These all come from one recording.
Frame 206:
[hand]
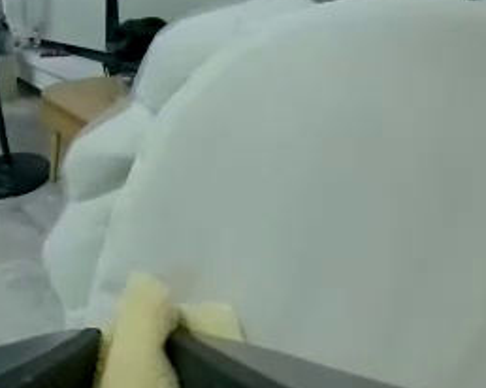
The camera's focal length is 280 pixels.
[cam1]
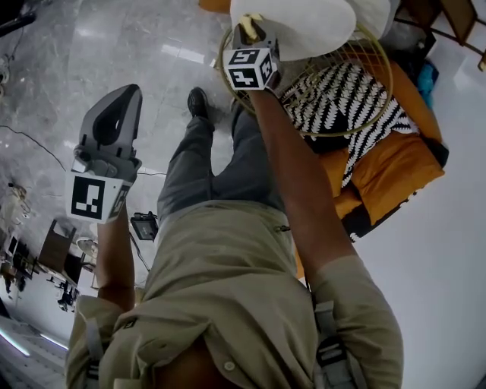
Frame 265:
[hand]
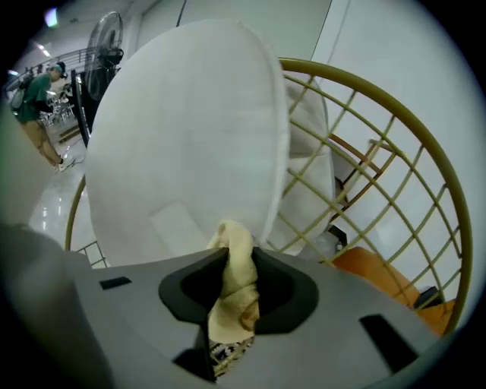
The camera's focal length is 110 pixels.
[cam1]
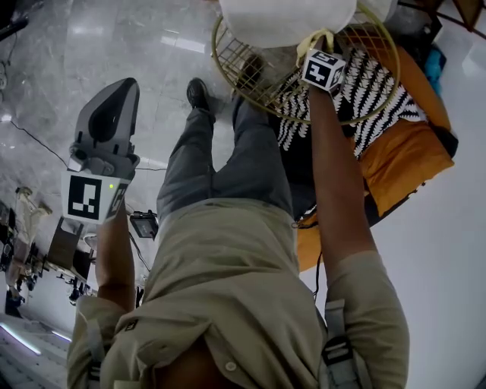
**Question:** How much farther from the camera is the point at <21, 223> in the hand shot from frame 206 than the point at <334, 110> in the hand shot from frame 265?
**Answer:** 0.365 meters

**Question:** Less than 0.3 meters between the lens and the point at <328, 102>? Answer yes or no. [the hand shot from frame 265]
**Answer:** no

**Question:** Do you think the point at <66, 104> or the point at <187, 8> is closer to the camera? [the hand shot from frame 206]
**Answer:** the point at <66, 104>

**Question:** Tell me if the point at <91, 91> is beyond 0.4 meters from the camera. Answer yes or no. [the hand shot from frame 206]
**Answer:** yes

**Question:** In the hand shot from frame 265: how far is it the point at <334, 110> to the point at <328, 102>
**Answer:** 0.063 meters

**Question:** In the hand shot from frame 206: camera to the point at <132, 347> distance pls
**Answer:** 0.088 meters

